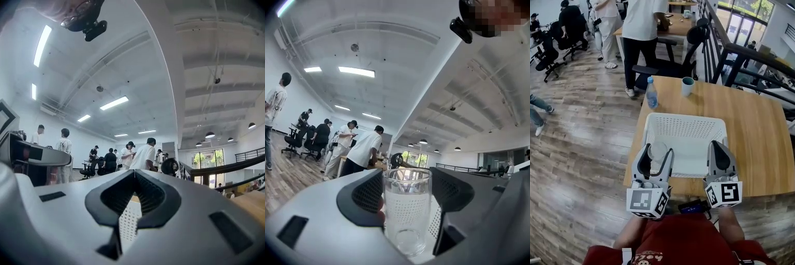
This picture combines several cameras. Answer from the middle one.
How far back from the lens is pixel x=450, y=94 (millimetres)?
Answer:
2497 millimetres
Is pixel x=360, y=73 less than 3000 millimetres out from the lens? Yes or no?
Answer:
yes
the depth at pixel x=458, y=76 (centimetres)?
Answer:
168.1 centimetres
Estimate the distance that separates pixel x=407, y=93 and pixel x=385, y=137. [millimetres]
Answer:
3268 millimetres
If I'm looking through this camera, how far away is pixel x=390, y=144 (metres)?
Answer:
5.365 metres
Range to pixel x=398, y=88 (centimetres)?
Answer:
302.6 centimetres
